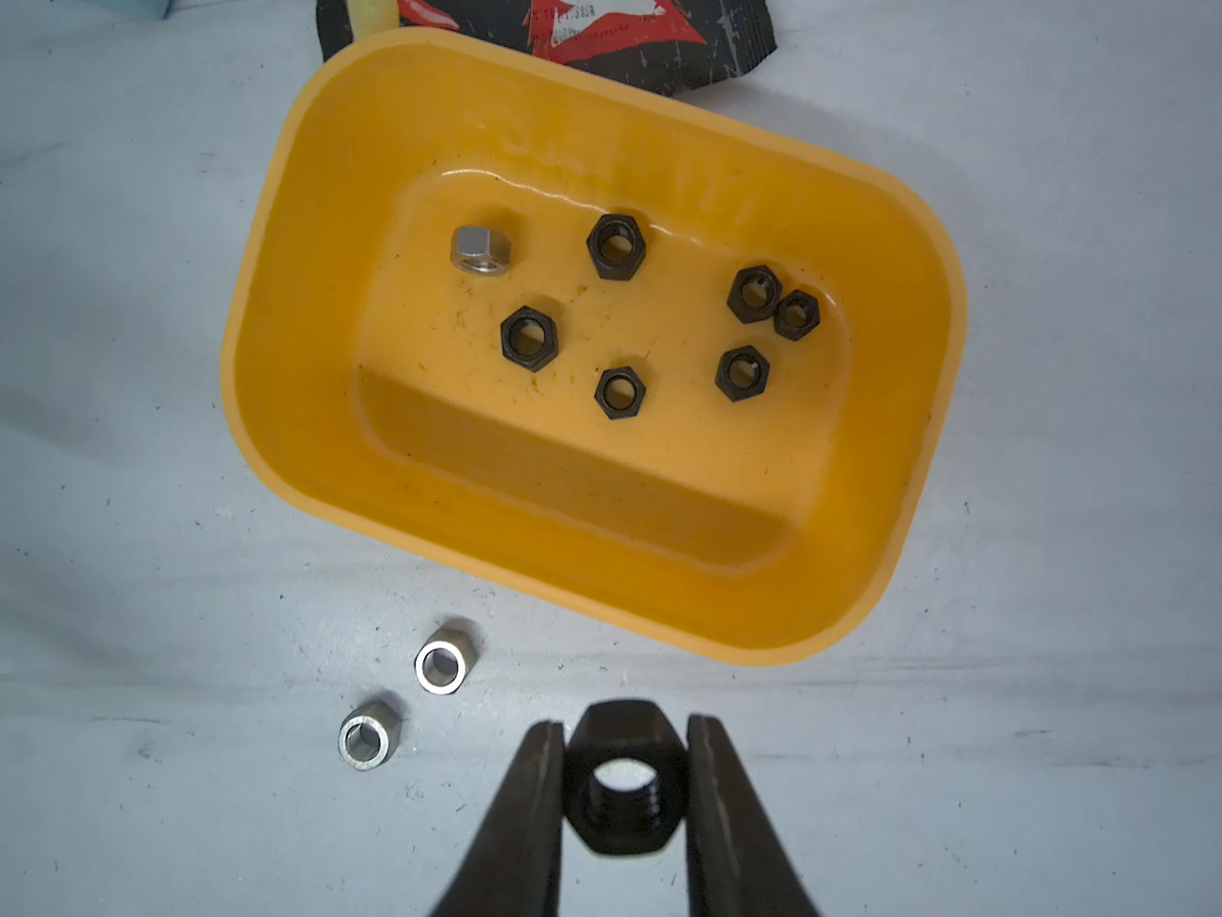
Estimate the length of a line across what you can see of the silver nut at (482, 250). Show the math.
True span ≈ 2.5 cm
Edge pixels: (451, 250), (510, 250)
Span in pixels = 510 - 451 = 59 px
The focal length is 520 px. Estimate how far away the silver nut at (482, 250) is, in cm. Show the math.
Depth = focal length * true span / span in pixels = 520 * 2.5 / 59 = 22.0 cm
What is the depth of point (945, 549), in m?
0.238
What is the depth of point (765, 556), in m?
0.237
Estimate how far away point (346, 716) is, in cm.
24.9
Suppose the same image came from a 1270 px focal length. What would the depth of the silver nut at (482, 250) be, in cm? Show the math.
Depth = focal length * true span / span in pixels = 1270 * 2.5 / 59 = 53.8 cm
